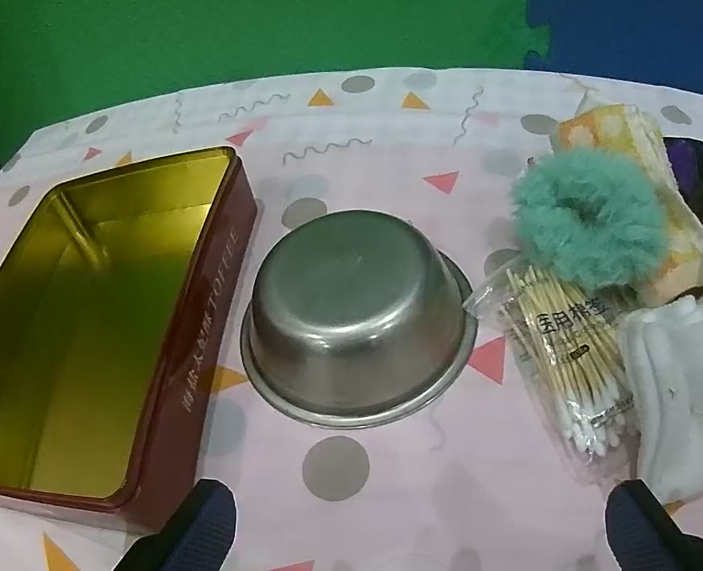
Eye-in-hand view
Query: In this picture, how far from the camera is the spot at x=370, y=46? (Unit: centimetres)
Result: 44.6 centimetres.
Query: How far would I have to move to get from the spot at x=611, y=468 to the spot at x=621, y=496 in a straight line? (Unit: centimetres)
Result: 12.0 centimetres.
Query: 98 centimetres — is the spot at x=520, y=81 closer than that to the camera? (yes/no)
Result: Yes.
